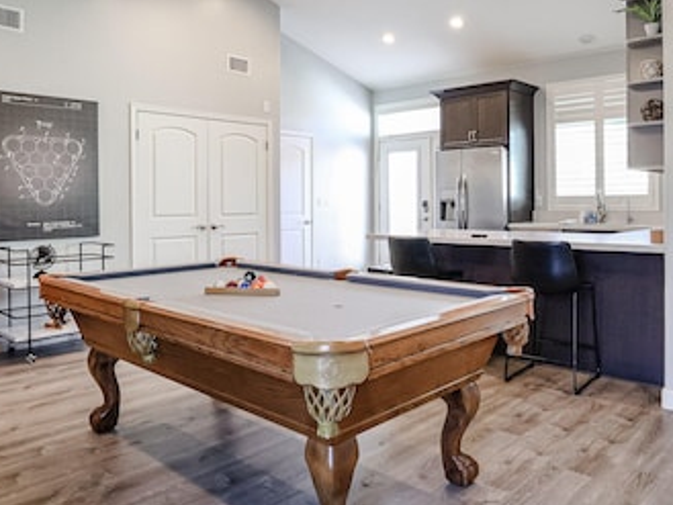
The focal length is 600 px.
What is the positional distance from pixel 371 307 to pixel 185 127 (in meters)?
4.19

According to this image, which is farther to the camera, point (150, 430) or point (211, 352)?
point (150, 430)

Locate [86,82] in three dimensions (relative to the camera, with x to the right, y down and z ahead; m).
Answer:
(-2.08, -1.45, 5.20)

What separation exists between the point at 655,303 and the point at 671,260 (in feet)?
1.73

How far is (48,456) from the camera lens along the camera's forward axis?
9.71 feet

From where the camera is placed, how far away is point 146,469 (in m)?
2.78

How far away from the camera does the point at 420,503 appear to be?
2.36 meters

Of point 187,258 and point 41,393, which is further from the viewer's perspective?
point 187,258

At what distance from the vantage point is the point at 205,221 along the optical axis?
6.11 meters

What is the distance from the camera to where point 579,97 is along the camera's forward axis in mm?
6460

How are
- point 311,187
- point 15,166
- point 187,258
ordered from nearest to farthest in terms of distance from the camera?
point 15,166
point 187,258
point 311,187

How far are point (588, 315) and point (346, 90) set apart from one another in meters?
5.56

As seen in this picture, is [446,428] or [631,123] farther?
[631,123]

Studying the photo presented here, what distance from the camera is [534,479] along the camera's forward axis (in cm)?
249

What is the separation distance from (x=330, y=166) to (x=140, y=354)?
6079mm

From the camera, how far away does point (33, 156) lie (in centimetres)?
493

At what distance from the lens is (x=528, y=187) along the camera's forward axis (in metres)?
6.90

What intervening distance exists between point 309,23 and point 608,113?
3644 millimetres

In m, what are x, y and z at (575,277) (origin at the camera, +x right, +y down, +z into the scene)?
(1.48, 0.15, 3.59)

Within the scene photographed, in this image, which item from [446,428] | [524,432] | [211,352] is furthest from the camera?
[524,432]

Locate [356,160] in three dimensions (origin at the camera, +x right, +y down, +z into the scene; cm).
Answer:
(33, -137, 873)

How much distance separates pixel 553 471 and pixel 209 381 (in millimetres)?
1479

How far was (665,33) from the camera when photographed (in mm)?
3026
